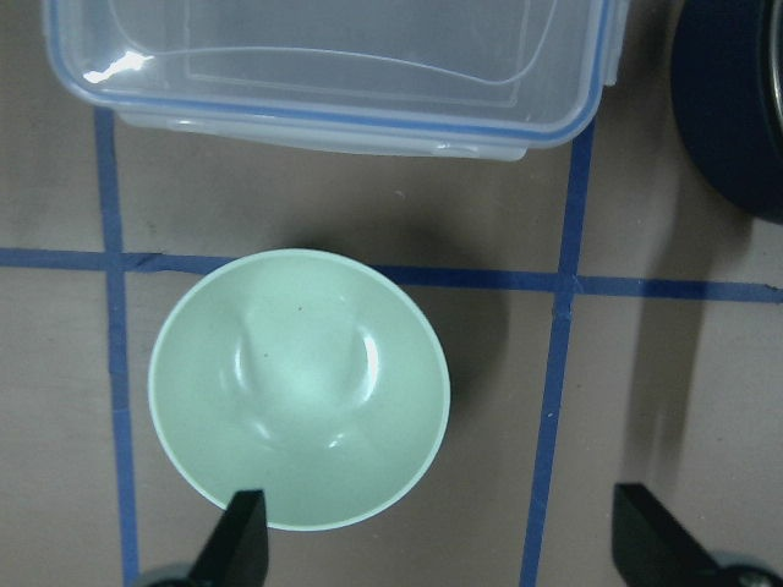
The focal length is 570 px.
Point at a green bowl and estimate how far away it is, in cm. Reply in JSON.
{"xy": [300, 373], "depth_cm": 30.4}
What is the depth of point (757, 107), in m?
0.207
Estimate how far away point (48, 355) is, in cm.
30.9
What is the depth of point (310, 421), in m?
0.306
